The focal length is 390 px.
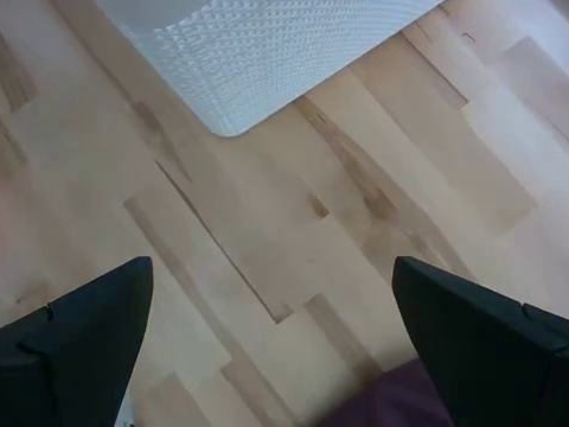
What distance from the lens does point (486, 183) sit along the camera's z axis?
319mm

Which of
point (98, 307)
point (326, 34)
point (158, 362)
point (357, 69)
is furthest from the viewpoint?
point (357, 69)

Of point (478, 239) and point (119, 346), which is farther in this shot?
point (478, 239)

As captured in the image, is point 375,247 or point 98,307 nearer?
point 98,307

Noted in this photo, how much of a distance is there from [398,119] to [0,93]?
346 mm

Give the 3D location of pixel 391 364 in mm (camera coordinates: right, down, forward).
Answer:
(81, 115, 303)

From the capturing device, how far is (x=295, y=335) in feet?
0.993

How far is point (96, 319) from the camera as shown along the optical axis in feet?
0.225

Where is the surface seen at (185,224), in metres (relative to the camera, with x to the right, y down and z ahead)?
(-0.081, 0.009, 0.310)

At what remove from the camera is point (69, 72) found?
12.68 inches

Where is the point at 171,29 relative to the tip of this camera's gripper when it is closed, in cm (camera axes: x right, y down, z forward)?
(-3.9, -8.2, 1.9)

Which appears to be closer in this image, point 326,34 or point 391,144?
point 326,34

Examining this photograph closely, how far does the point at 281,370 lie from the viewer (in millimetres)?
299

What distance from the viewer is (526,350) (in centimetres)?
6.9

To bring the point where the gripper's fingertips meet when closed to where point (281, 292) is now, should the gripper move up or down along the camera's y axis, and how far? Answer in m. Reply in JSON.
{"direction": "down", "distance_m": 0.044}

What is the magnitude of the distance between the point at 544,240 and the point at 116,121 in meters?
0.358

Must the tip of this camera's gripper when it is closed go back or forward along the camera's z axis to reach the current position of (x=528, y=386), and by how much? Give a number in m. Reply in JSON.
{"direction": "back", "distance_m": 0.041}

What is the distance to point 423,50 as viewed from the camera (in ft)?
1.084

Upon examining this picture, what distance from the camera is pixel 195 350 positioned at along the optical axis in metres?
0.299

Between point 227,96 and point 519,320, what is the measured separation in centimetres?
18.4

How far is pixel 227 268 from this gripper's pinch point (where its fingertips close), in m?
0.204

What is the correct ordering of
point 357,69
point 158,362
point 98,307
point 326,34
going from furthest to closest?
1. point 357,69
2. point 158,362
3. point 326,34
4. point 98,307

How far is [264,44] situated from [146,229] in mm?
188

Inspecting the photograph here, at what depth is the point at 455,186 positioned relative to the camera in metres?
0.319

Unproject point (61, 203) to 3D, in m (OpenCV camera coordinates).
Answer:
(-0.189, -0.009, 0.309)

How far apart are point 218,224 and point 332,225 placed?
91 mm

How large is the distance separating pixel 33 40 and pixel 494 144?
405 mm
